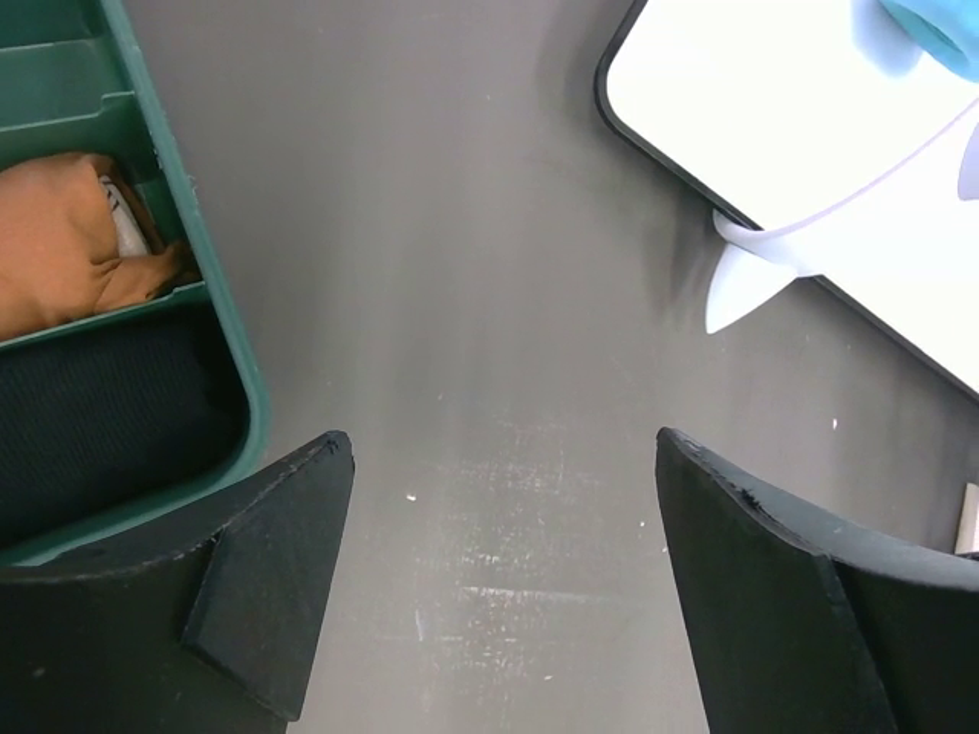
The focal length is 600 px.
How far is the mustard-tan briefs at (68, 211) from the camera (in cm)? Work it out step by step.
True size ~ 5.0 cm
Endpoints: (54, 157), (96, 313)
Size in pixels = sqrt((96 - 54)**2 + (313 - 157)**2) = 162 px
Depth = focal length * true size / size in pixels = 600 * 5.0 / 162 = 18.5 cm
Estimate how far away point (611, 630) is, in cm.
31.8
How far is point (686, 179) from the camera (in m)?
0.299
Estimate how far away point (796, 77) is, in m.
0.304
